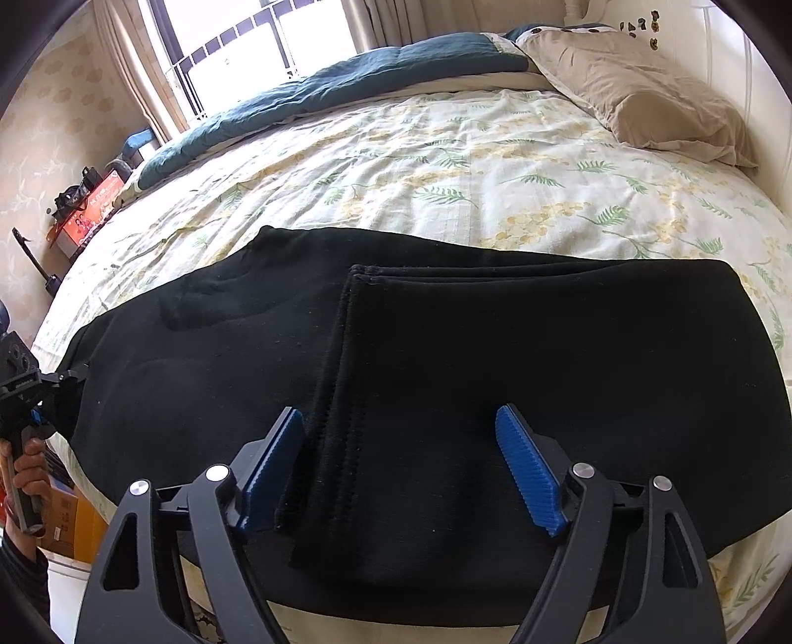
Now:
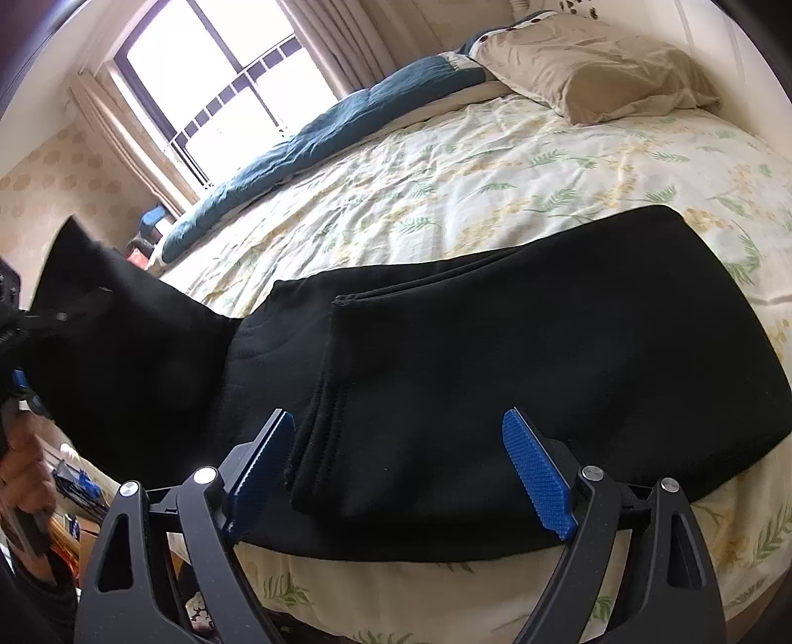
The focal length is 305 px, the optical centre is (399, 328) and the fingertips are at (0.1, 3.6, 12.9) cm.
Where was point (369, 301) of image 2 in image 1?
[404, 284]
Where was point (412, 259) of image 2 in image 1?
[445, 236]
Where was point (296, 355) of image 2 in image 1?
[283, 332]
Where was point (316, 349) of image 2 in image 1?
[311, 329]
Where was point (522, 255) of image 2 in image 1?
[599, 276]
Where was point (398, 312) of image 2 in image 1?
[441, 306]
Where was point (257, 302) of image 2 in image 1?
[234, 247]
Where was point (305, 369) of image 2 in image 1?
[295, 354]
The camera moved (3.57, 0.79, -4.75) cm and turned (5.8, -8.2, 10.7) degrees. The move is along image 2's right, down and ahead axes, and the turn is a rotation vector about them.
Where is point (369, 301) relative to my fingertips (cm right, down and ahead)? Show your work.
Match in image 1: (404, 284)
Lens distortion: small
With the camera's turn undone = (404, 284) rotated by (-5.8, 8.2, -10.7) degrees = (442, 310)
Parallax in x = 442 - 369 = 73 px
Pixels from centre = 442 - 399 = 43 px
Depth = (focal length * move right - pixels from centre * move ahead) / parallax = (305 * 3.57 - 43 * (-4.75)) / 73 = (1088.85 - (-204.25)) / 73 = 1293.1 / 73 = 17.7 cm
Right of the camera = (x - centre x) * depth / focal length = (369 - 399) * 17.7 / 305 = -1.7 cm
Down from the camera = (y - centre y) * depth / focal length = (301 - 328) * 17.7 / 305 = -1.6 cm
Offset = (right, down, depth) - fingertips = (-1.7, -1.6, 17.7) - (0.1, 3.6, 12.9) = (-1.8, -5.2, 4.8) cm
Between the fingers? no
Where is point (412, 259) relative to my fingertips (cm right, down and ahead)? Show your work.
Match in image 1: (445, 236)
Lens distortion: small
With the camera's turn undone = (445, 236) rotated by (-5.8, 8.2, -10.7) degrees = (474, 256)
Parallax in x = 474 - 412 = 62 px
Pixels from centre = 474 - 399 = 75 px
Depth = (focal length * move right - pixels from centre * move ahead) / parallax = (305 * 3.57 - 75 * (-4.75)) / 62 = (1088.85 - (-356.25)) / 62 = 1445.1 / 62 = 23.3 cm
Right of the camera = (x - centre x) * depth / focal length = (412 - 399) * 23.3 / 305 = 1.0 cm
Down from the camera = (y - centre y) * depth / focal length = (259 - 328) * 23.3 / 305 = -5.3 cm
Offset = (right, down, depth) - fingertips = (1.0, -5.3, 23.3) - (0.1, 3.6, 12.9) = (0.9, -8.9, 10.4) cm
Between the fingers? no
